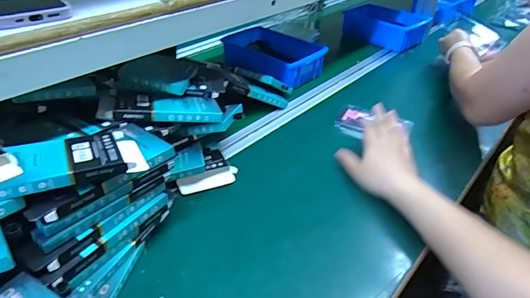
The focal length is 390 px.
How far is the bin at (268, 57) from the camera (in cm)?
81.9
